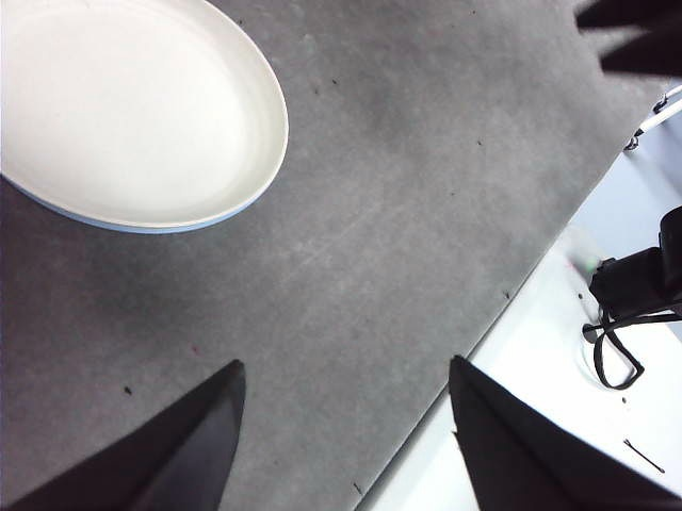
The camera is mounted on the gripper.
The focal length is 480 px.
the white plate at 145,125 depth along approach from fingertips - 0.23 meters.
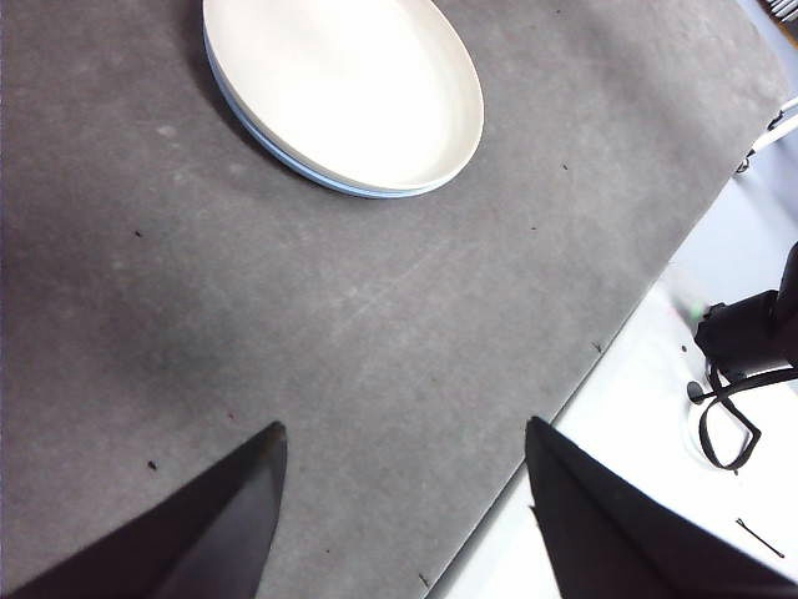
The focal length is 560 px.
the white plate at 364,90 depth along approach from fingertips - 0.33 meters.
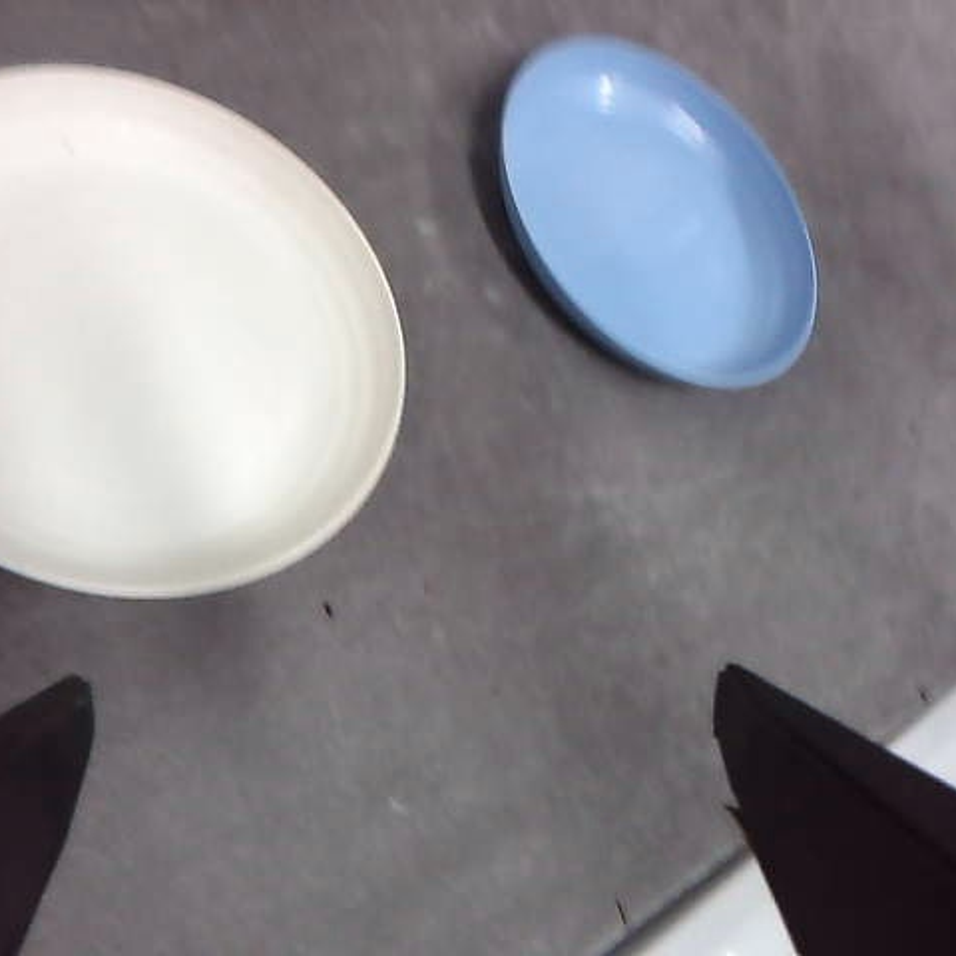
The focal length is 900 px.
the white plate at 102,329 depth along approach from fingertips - 0.23 meters.
